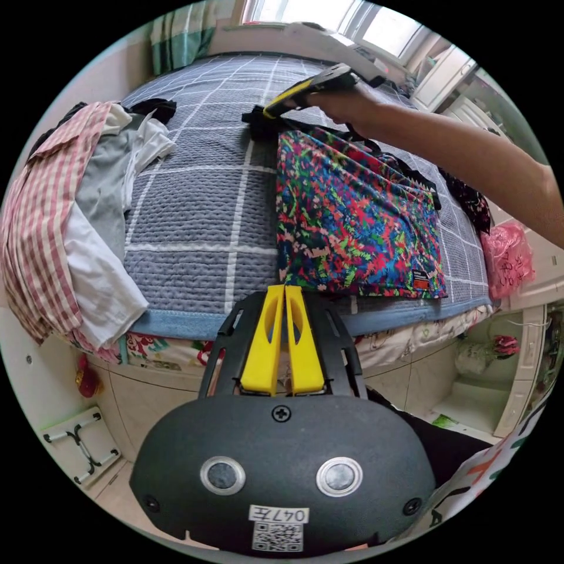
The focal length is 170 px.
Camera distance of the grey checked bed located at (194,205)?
200 millimetres.
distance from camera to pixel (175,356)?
176 millimetres.
